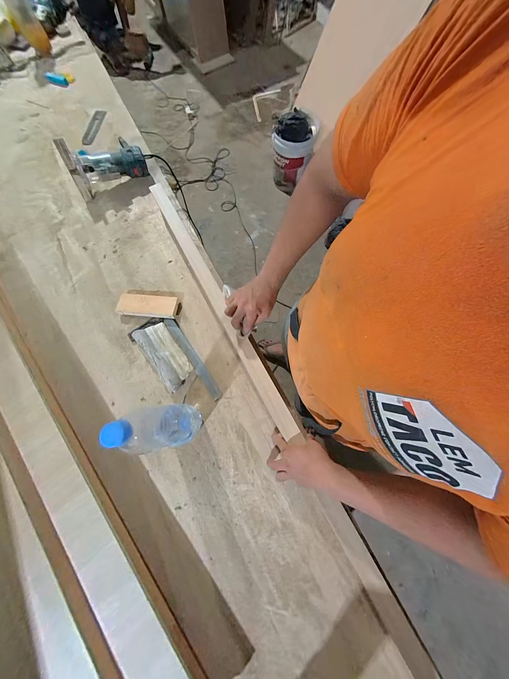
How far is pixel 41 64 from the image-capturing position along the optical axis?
1013mm

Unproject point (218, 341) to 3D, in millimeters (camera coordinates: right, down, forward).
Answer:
(-104, 6, 673)

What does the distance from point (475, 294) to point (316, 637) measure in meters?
0.743

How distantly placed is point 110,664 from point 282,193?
7.488 ft

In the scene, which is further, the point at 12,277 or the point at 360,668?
the point at 12,277

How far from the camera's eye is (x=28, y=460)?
20.27 inches

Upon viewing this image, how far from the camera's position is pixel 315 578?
0.516m

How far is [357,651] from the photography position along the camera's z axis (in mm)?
517

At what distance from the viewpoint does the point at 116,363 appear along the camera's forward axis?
2.147 ft

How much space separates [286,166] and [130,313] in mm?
1616

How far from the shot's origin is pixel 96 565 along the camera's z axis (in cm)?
47.3

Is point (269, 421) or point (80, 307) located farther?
point (80, 307)

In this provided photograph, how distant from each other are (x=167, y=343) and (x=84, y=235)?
1.700 feet

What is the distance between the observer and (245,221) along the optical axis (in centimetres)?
178.3

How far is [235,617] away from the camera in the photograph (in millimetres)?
501

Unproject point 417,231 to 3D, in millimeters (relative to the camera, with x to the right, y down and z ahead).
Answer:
(116, -76, 163)

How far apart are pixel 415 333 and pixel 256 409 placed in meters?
0.491

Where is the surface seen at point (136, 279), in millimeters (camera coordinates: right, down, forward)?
(-372, -189, 727)

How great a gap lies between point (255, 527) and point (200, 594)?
200 mm

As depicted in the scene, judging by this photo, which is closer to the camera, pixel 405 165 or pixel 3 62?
pixel 405 165

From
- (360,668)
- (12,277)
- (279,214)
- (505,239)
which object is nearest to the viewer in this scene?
(505,239)

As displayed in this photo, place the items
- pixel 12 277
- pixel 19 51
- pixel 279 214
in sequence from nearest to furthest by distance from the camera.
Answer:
pixel 12 277, pixel 19 51, pixel 279 214

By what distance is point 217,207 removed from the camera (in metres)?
1.835
